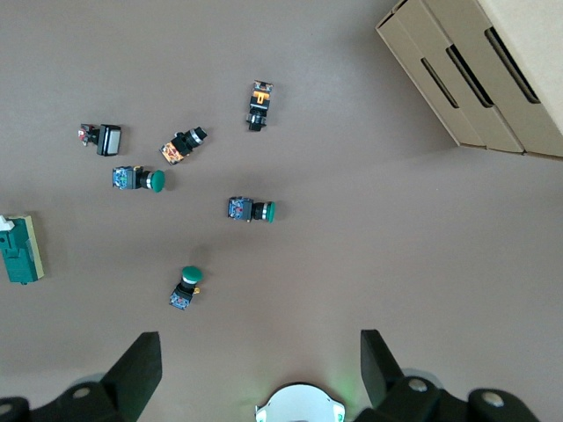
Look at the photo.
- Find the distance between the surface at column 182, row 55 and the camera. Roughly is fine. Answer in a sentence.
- The distance between the lens and the surface at column 182, row 55 is 21 inches.
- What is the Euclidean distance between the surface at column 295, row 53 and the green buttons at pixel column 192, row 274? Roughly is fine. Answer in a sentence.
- Between the surface at column 295, row 53 and the green buttons at pixel column 192, row 274, the distance is 16 inches.
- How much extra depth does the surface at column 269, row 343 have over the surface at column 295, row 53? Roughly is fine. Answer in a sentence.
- The depth gap between the surface at column 295, row 53 and the farther surface at column 269, row 343 is 6 inches.
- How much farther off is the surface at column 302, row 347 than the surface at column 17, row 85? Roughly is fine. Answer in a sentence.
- How much farther the surface at column 302, row 347 is than the surface at column 17, row 85 from the camera: 5 inches.
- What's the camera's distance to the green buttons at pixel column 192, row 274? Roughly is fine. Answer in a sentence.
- The camera sees the green buttons at pixel column 192, row 274 at a depth of 24 inches.
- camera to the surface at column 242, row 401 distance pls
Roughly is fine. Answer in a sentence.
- Seen from the camera, the surface at column 242, row 401 lies at a depth of 28 inches.
